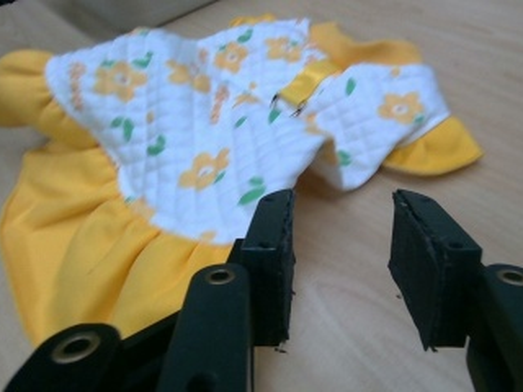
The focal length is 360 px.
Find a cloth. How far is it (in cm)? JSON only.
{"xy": [177, 142], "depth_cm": 19.4}
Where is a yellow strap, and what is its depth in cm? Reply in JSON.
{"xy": [319, 69], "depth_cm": 25.3}
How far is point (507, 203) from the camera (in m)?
0.197
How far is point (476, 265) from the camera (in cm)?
6.7
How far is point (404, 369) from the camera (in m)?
0.148
